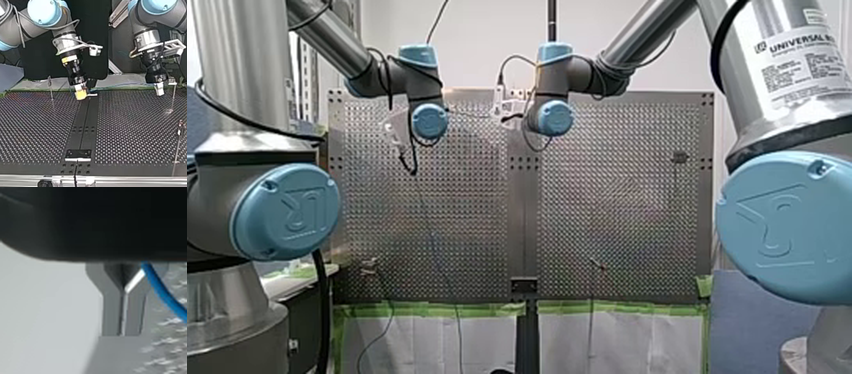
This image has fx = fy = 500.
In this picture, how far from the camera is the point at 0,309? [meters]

1.39 m

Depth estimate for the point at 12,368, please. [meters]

1.25 m

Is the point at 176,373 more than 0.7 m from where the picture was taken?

no

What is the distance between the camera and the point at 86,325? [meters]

1.17 m

